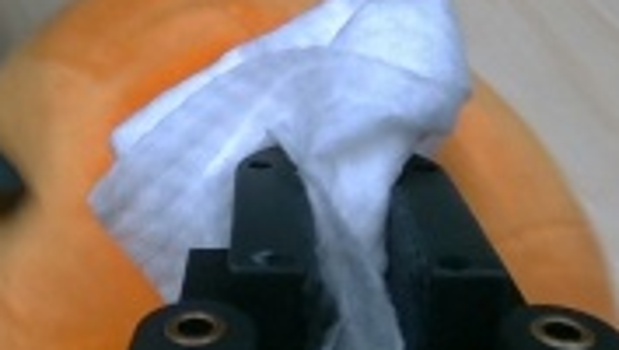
Seen from the camera, pixel column 8, row 148 lies at a depth of 11.3 centimeters.
Seen from the camera, pixel column 169, row 201 lies at a depth of 9.3 centimeters.
Seen from the camera, pixel column 12, row 299 lies at a depth of 9.6 centimeters.
Seen from the camera, pixel column 403, row 309 lies at a depth of 8.2 centimeters.
